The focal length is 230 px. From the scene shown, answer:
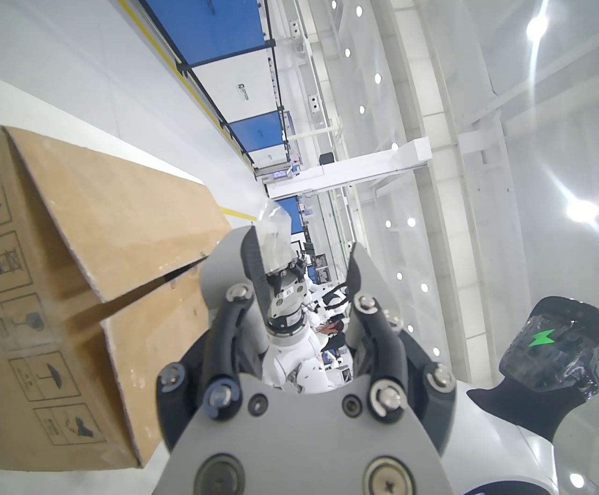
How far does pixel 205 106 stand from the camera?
312.9 centimetres

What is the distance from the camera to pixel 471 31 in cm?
494.3

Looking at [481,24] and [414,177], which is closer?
[481,24]

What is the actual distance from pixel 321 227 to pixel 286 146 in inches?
171.29

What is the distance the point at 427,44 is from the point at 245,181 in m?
6.920

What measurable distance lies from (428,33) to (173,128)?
8173 millimetres

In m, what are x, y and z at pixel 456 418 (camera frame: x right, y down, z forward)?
(0.281, 0.320, 0.392)

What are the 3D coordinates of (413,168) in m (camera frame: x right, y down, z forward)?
(3.803, -2.774, 7.796)

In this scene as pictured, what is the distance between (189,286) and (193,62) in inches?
129.25

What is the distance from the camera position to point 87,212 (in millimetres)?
146

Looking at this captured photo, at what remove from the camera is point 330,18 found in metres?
7.453

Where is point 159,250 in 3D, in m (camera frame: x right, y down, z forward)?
(-0.137, 0.003, 0.205)

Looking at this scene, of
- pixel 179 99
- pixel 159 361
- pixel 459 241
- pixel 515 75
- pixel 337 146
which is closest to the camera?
pixel 159 361

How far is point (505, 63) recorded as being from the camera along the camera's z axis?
14.754ft

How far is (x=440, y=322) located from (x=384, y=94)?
8.181m

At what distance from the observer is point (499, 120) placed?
5.401m

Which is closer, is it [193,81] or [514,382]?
[514,382]

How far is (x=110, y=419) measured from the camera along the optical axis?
138mm

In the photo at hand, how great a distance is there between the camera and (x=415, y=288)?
8.246m

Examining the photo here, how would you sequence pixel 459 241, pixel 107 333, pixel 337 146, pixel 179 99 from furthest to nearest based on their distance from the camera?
pixel 337 146 > pixel 459 241 > pixel 179 99 > pixel 107 333

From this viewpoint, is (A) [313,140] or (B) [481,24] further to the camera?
(A) [313,140]

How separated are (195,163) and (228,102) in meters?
1.540

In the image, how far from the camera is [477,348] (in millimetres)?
7082
